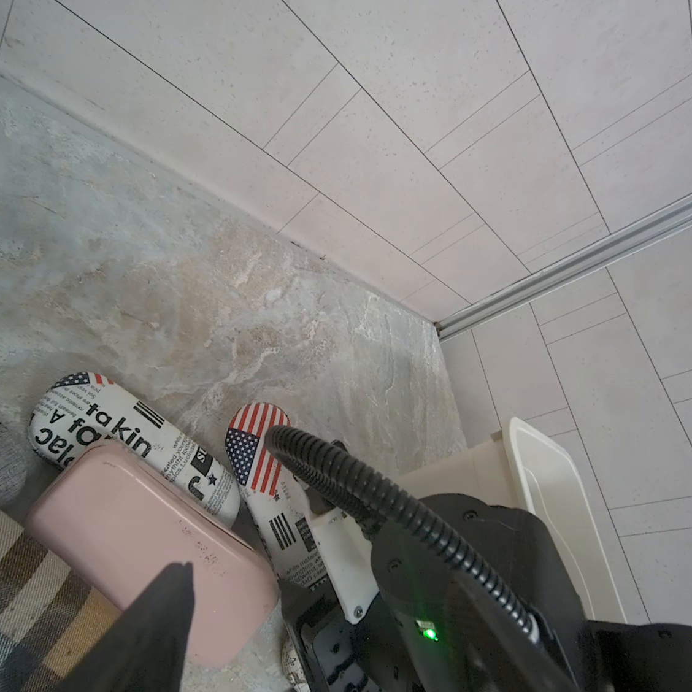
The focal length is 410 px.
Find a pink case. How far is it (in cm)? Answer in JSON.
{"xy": [121, 524], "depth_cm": 24.4}
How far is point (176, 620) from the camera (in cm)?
8.3
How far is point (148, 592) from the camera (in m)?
0.081
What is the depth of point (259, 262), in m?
0.489
